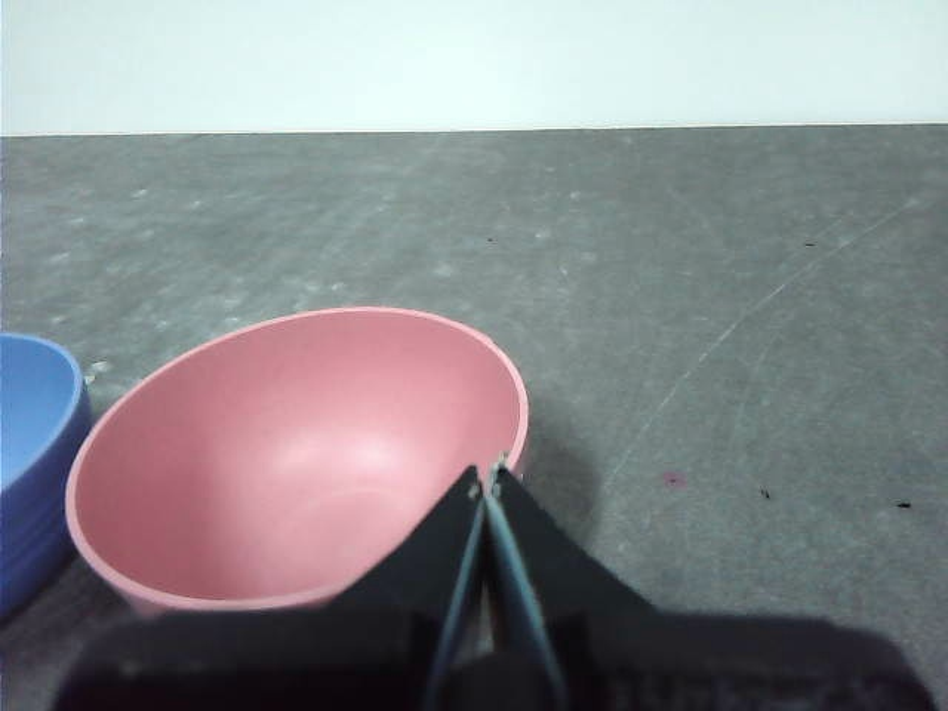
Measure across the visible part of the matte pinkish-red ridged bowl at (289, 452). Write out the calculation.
Physical size ≈ 14.6 cm
Edge pixels: (109, 580), (466, 326)
Apparent size = √((466 − 109)² + (580 − 326)²) = 438 px
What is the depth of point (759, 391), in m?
0.336
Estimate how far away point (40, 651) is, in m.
0.245
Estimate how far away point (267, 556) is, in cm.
26.6
